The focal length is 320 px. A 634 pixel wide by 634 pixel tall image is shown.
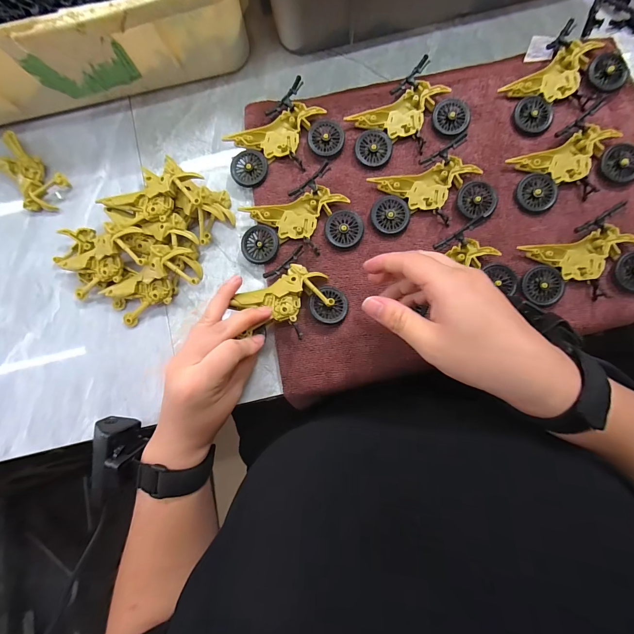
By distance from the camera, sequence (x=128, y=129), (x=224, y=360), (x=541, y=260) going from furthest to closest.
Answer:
(x=128, y=129) > (x=541, y=260) > (x=224, y=360)

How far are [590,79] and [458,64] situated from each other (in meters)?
0.129

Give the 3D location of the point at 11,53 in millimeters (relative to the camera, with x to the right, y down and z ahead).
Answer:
(-278, -240, 291)

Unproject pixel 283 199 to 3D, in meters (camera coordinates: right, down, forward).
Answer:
(-0.035, -0.121, 0.331)

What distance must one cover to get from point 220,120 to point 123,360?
10.89 inches

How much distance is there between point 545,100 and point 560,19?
10.8 cm

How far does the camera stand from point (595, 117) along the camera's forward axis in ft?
1.061

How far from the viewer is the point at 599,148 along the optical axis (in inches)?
12.24

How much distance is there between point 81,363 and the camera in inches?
12.91

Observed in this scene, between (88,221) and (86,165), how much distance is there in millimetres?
65

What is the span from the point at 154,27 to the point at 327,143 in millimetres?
181

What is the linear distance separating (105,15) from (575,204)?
45.4 cm

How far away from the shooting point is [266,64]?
35.9 centimetres

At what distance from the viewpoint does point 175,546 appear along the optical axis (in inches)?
10.46

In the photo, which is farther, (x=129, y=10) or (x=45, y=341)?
(x=45, y=341)

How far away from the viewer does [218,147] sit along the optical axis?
349mm

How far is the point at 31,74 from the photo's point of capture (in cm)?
31.1

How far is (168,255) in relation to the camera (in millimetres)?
303

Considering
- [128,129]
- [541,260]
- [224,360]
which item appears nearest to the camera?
[224,360]

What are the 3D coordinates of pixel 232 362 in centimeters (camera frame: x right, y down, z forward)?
(-6.4, 3.5, 24.5)

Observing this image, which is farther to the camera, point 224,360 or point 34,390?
point 34,390

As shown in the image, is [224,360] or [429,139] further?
[429,139]

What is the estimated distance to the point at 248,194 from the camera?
34.0 centimetres
